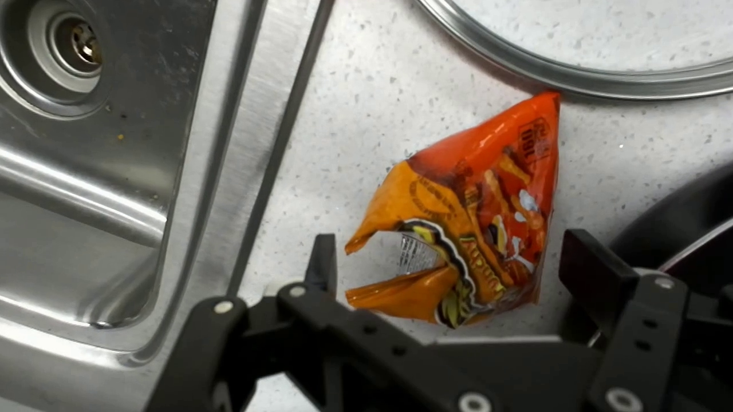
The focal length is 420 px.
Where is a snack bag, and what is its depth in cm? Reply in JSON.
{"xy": [484, 201], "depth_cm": 16.4}
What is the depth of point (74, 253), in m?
0.338
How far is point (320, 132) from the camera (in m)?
0.213
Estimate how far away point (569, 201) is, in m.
0.217
